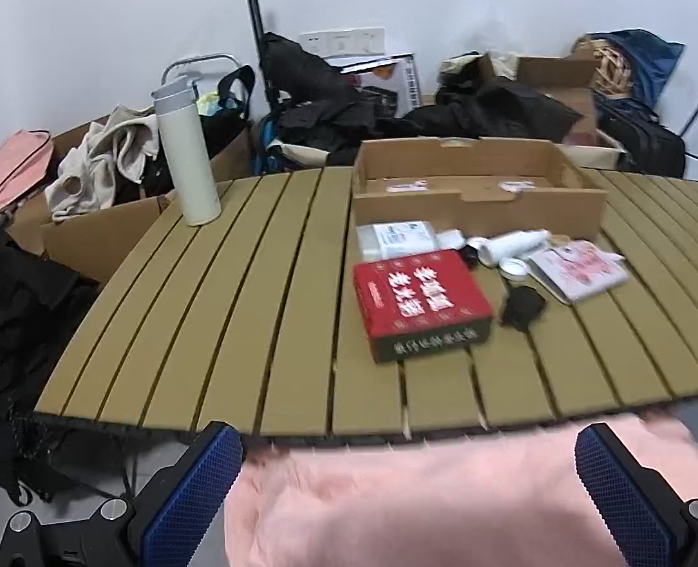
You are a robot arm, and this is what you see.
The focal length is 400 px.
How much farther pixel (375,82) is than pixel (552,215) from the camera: 582 millimetres.
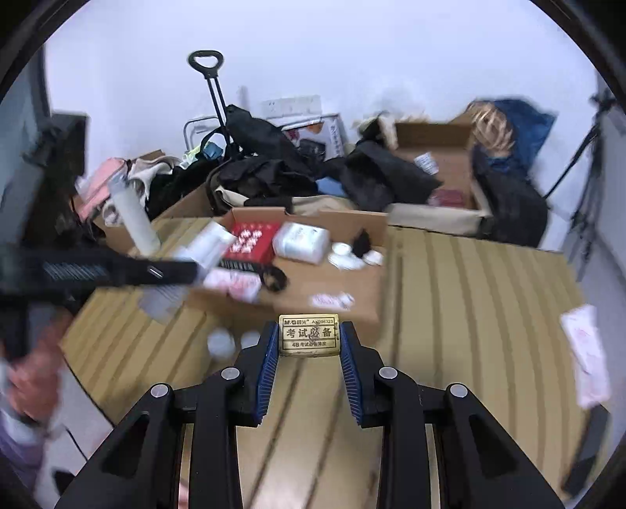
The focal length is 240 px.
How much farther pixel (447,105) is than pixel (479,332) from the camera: 346 millimetres.
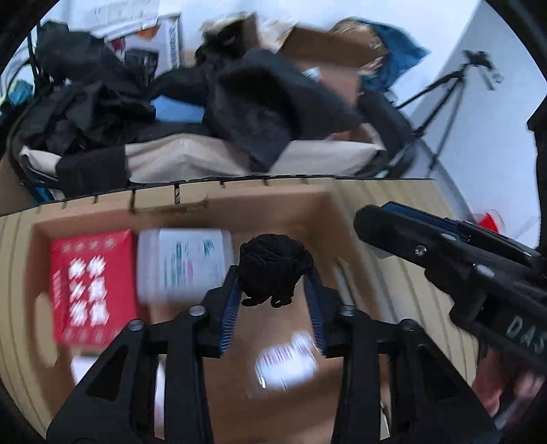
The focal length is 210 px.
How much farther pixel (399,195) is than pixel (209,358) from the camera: 204 millimetres.
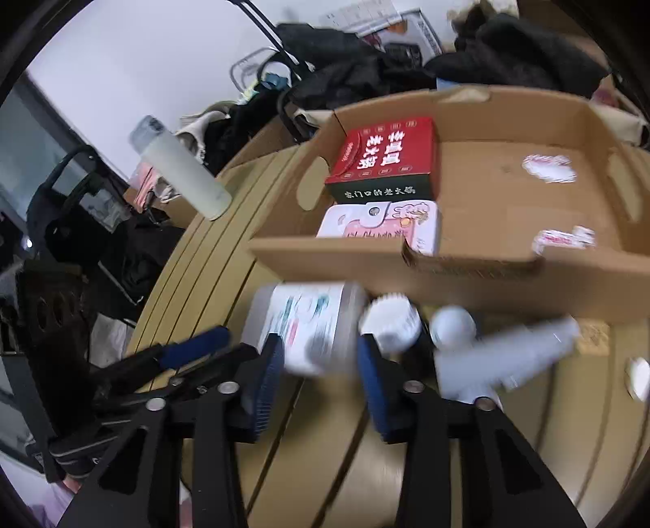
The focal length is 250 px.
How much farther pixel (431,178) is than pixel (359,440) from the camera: 45 millimetres.
